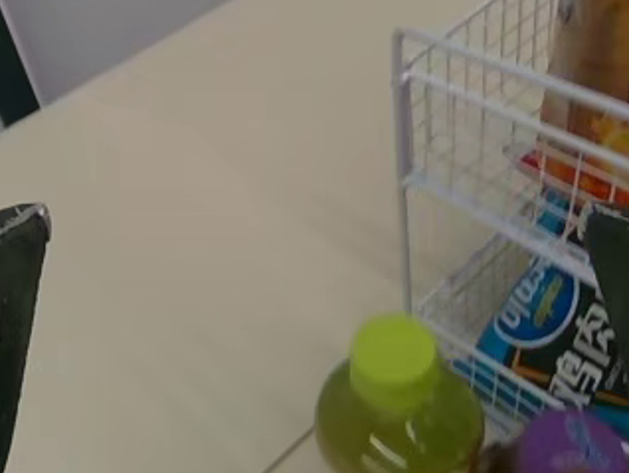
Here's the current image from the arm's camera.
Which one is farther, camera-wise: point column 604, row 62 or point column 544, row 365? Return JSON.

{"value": "point column 544, row 365"}

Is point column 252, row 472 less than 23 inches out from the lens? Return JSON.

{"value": true}

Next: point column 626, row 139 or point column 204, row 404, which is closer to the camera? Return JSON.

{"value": "point column 626, row 139"}

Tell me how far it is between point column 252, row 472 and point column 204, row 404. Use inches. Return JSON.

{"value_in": 2}

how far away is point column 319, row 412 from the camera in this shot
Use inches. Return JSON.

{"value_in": 12}

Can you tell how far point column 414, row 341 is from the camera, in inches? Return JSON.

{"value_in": 11}

